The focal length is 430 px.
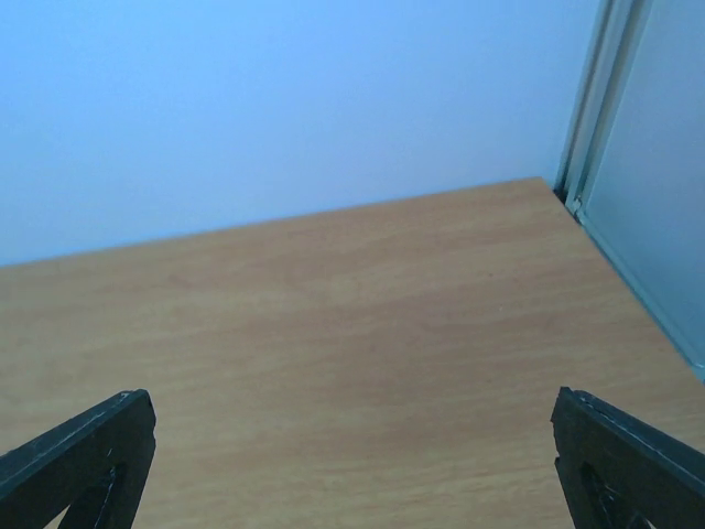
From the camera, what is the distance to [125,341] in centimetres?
39.9

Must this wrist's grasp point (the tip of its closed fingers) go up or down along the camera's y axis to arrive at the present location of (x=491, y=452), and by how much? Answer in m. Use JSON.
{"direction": "down", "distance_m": 0.095}

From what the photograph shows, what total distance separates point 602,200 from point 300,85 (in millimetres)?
336

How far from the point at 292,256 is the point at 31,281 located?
29.7 cm

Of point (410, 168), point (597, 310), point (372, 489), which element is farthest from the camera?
point (410, 168)

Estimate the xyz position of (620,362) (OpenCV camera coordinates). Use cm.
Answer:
(20.6, 7.6, 32.5)

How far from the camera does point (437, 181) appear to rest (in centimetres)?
49.5

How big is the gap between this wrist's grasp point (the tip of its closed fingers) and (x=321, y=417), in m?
0.243

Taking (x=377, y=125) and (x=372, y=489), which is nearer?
(x=372, y=489)

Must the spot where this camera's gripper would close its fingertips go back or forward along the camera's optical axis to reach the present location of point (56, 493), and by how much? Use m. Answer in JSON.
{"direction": "back", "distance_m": 0.030}

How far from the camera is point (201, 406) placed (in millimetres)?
341

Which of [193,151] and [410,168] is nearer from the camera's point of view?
[193,151]

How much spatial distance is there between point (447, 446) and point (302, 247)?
0.818 feet

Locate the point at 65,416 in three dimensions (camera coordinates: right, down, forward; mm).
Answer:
(-232, 126, 350)

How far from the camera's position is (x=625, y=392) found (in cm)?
30.8

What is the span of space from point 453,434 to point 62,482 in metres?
0.276

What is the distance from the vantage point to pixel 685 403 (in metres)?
0.297

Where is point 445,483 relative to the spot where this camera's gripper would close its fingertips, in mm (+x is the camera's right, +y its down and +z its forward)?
(62, 110, 183)

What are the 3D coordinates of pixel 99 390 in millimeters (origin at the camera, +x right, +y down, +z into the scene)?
(-211, 109, 363)

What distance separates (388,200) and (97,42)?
0.316 meters

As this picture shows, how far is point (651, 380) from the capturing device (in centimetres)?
31.1

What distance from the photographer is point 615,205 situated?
1.437 feet

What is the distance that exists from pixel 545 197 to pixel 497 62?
0.155m

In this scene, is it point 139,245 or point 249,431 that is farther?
point 139,245

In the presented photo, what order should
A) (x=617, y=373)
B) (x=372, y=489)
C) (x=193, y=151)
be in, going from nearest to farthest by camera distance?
(x=372, y=489) < (x=617, y=373) < (x=193, y=151)

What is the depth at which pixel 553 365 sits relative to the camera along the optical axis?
330mm

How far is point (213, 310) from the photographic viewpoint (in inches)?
16.27
